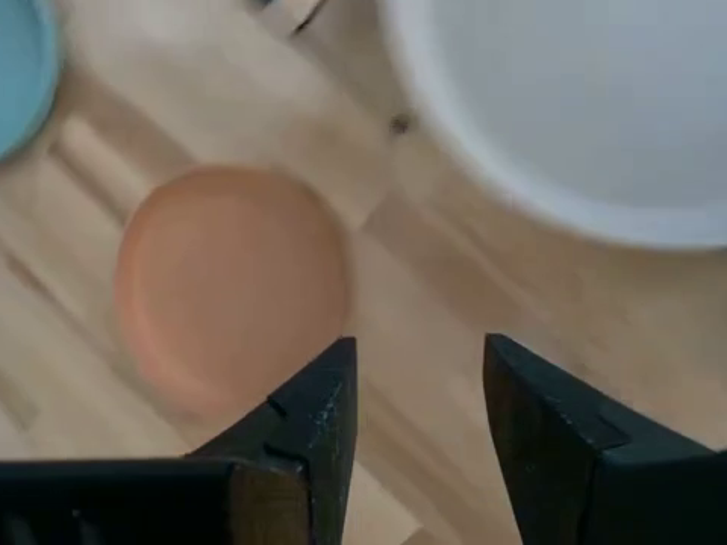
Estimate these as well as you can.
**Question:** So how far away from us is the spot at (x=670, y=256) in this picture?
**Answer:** Depth: 298 millimetres.

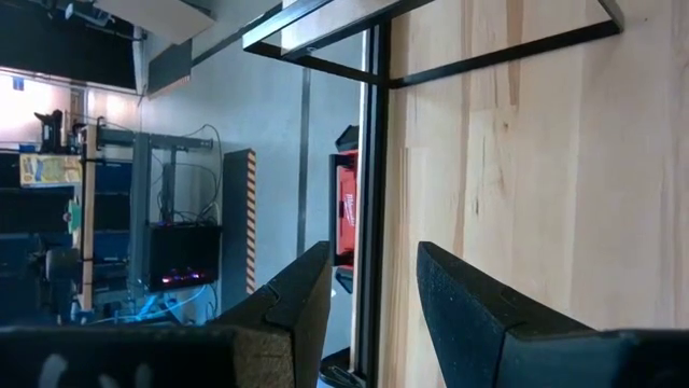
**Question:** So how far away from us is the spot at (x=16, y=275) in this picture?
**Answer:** Depth: 2456 millimetres.

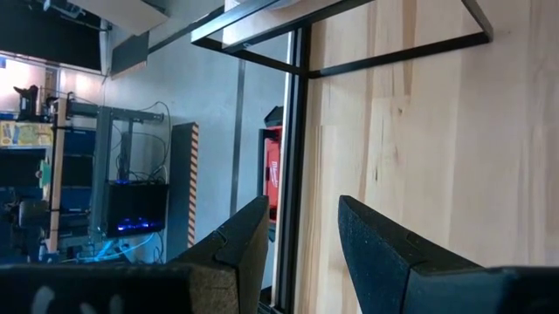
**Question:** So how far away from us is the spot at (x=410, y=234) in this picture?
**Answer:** Depth: 73 millimetres.

